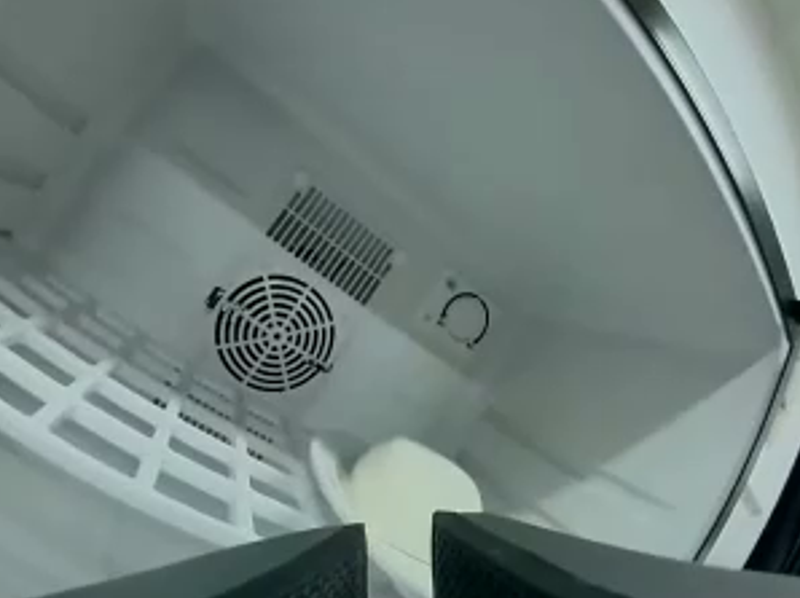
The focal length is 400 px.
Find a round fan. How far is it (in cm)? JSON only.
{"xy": [267, 333], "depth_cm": 25.7}
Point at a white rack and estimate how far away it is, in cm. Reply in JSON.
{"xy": [33, 368], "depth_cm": 10.7}
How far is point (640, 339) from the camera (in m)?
0.233
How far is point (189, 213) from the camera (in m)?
0.232
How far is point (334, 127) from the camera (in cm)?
24.1
